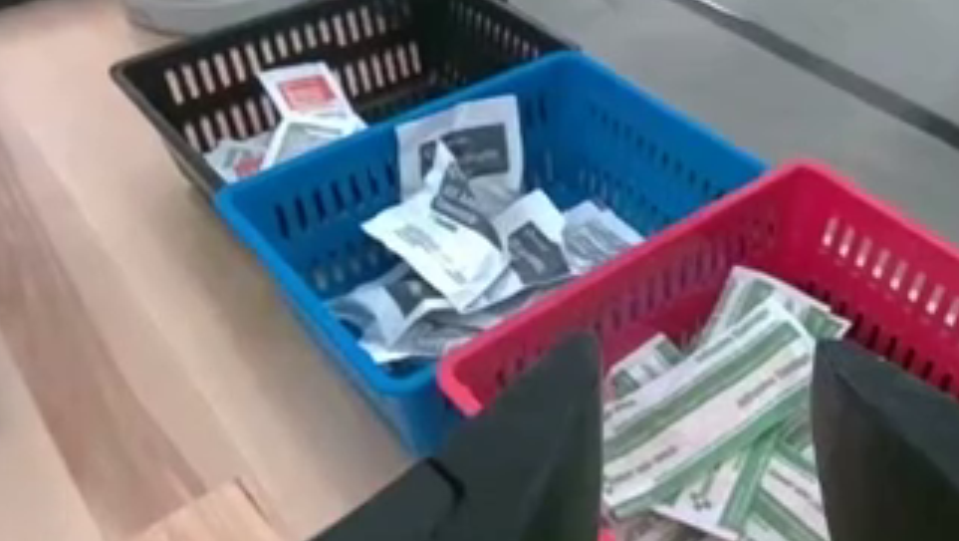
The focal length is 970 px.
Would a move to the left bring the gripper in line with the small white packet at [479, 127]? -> yes
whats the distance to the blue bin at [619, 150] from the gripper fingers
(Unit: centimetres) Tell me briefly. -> Close to 27.5 cm.
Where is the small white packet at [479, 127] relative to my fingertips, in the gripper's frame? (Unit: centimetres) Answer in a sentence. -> You'd move 6.2 cm to the left, 4.3 cm down and 25.6 cm forward.
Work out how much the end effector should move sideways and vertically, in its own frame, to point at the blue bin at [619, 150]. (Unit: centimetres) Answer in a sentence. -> In the gripper frame, pointing the fingers straight at the blue bin at [619, 150] calls for a shift of 1.0 cm to the left and 5.7 cm down.
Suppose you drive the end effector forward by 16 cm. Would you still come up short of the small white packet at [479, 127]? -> yes
